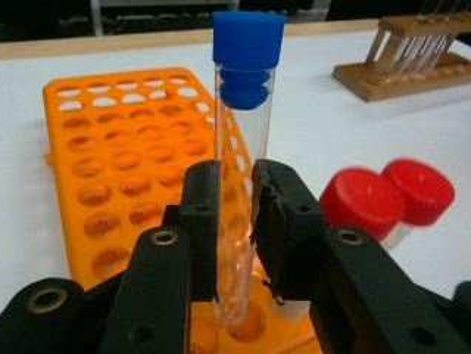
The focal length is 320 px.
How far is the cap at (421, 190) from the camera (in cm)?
9.9
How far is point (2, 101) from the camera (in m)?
0.308
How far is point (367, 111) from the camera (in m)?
0.367
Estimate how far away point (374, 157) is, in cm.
30.6
